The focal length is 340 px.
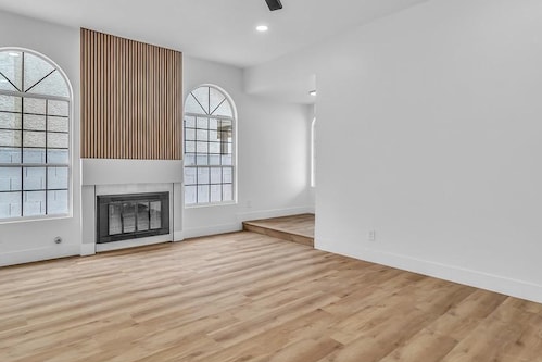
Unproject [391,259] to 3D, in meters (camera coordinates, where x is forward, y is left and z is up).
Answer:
(4.33, -1.48, -0.96)

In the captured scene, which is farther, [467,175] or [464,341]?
[467,175]

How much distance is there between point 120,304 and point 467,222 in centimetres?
357

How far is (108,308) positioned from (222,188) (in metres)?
3.69

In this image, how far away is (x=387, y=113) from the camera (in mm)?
4337

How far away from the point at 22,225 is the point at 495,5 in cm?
595

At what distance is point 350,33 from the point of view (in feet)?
15.4

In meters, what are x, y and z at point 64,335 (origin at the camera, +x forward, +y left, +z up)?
(2.48, 1.54, -1.15)

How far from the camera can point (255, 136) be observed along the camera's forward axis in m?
6.81

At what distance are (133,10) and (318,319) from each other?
398cm

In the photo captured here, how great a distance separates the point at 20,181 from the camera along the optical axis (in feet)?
14.0

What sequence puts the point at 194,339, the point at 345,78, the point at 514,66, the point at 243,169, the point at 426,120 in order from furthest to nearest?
the point at 243,169
the point at 345,78
the point at 426,120
the point at 514,66
the point at 194,339

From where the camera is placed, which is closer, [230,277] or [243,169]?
[230,277]

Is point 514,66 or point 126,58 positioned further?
point 126,58

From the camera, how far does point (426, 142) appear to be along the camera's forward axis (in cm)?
401

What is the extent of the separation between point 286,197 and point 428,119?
13.0ft

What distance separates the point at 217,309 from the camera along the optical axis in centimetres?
300

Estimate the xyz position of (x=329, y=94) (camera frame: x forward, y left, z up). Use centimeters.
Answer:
(497, -84, 127)

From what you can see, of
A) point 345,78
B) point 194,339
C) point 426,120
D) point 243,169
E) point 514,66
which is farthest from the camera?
point 243,169

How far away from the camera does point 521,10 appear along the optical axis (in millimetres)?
3342

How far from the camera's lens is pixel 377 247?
176 inches

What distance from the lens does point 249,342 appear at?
245 centimetres

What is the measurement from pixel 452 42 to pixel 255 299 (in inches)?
134
